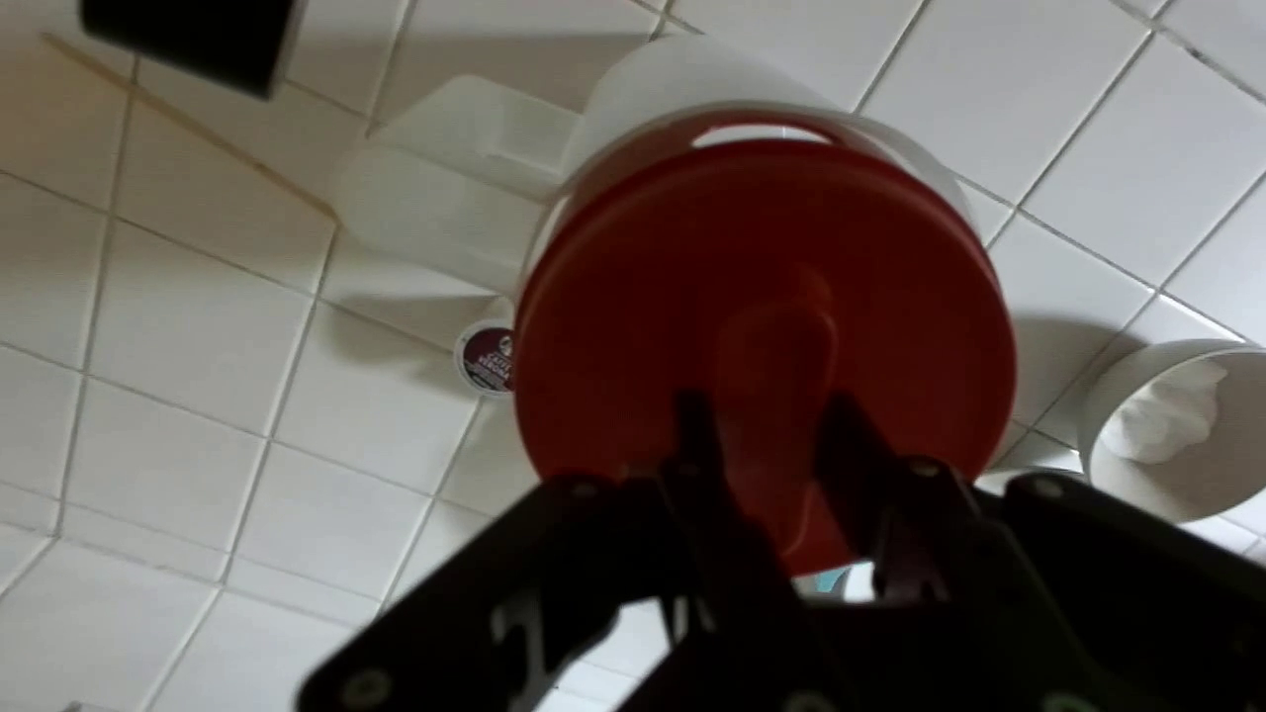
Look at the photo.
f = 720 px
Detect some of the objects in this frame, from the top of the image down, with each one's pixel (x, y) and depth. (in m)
- white plastic pitcher: [472, 184]; 0.388 m
- white cloth: [1176, 411]; 0.454 m
- white bowl: [1216, 476]; 0.452 m

